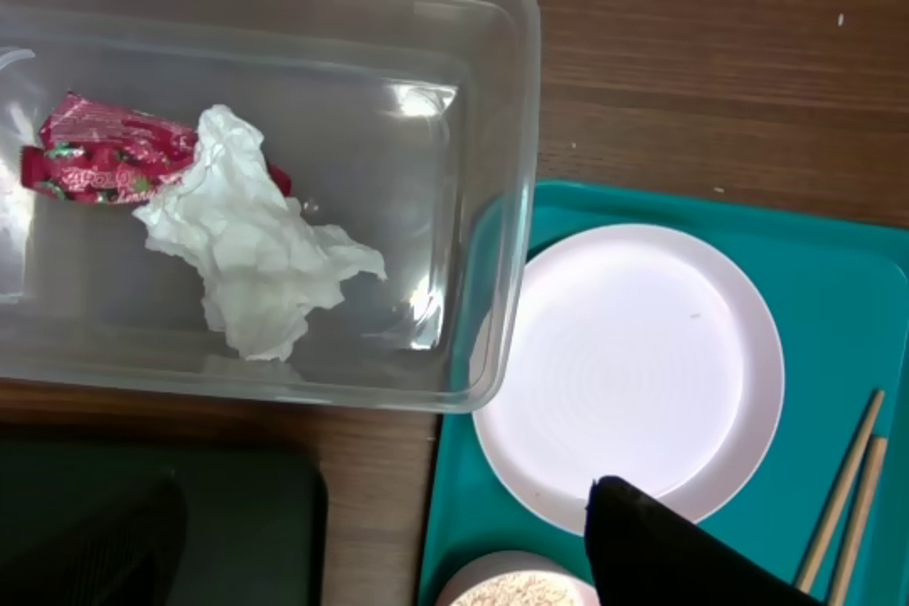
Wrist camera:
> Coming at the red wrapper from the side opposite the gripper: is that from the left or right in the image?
left
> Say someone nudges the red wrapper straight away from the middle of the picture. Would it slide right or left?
left
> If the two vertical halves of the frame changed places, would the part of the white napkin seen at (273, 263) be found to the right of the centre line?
yes
